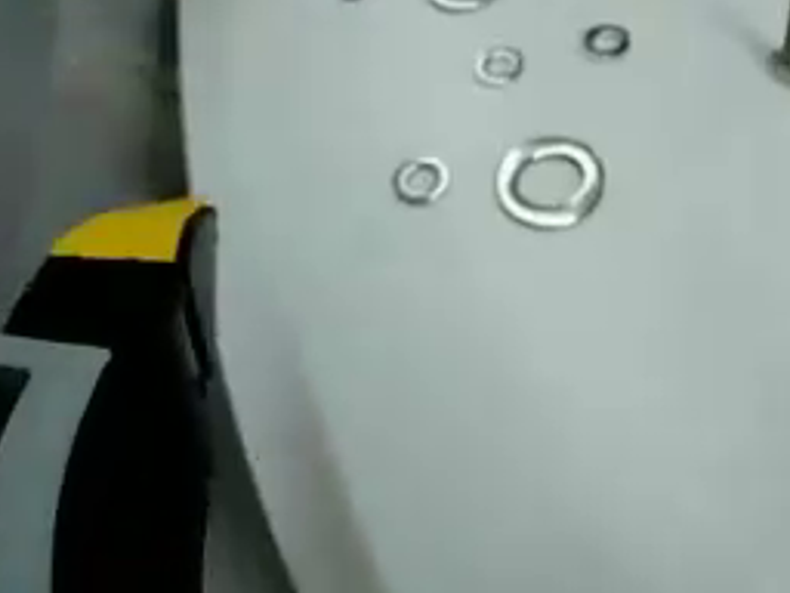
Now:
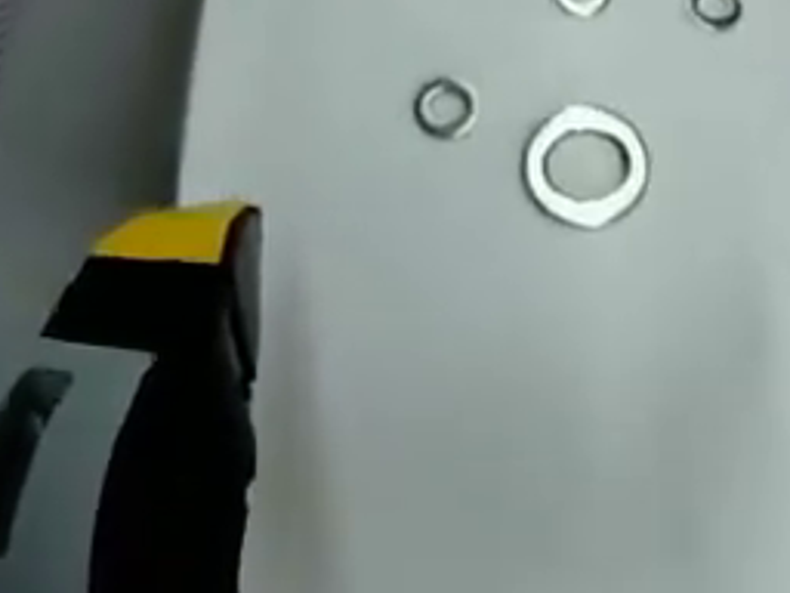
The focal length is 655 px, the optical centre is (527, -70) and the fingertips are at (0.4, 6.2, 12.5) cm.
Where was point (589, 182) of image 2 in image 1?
[556, 192]
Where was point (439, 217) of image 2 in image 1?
[443, 259]
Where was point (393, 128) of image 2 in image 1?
[382, 208]
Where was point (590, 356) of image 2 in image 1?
[592, 325]
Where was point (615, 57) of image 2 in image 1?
[541, 102]
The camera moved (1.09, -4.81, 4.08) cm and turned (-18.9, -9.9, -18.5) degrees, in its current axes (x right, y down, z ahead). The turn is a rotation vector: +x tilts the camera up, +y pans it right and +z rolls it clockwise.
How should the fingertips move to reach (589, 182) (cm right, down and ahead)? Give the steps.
Match in image 1: (556, 192)
Lens distortion: small
Corrected for the turn = (556, 192) rotated by (18.9, 9.9, 18.5) degrees = (617, -18)
Shift in y = -18 − 182 = -200 px
Pixels from centre = -18 − (-70) = 52 px
Depth = (focal length × move down − pixels from centre × move ahead) ÷ shift = (655 × (-4.81) − 52 × 4.08) ÷ (-200) = (-3150.55 − 212.16) ÷ (-200) = -3362.71 ÷ (-200) = 16.8 cm
Right of the camera ≈ 1.7 cm
Down from the camera ≈ 6.8 cm
Offset = (right, down, depth) − fingertips = (1.7, 6.8, 16.8) − (0.4, 6.2, 12.5) = (1.3, 0.6, 4.3) cm
Would the fingertips close on that exact spot? no
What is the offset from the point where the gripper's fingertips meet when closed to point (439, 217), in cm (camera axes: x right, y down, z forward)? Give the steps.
Match in image 1: (443, 259)
Lens distortion: large, but it mostly cancels out here
Corrected for the turn = (443, 259) rotated by (18.9, 9.9, 18.5) degrees = (502, -1)
Shift in y = -1 − 217 = -218 px
Pixels from centre = -1 − (-70) = 69 px
Depth = (focal length × move down − pixels from centre × move ahead) ÷ shift = (655 × (-4.81) − 69 × 4.08) ÷ (-218) = (-3150.55 − 281.52) ÷ (-218) = -3432.07 ÷ (-218) = 15.7 cm
Right of the camera ≈ -2.3 cm
Down from the camera ≈ 7.4 cm
Offset = (right, down, depth) − fingertips = (-2.3, 7.4, 15.7) − (0.4, 6.2, 12.5) = (-2.7, 1.2, 3.2) cm
Would the fingertips close on that exact spot? no
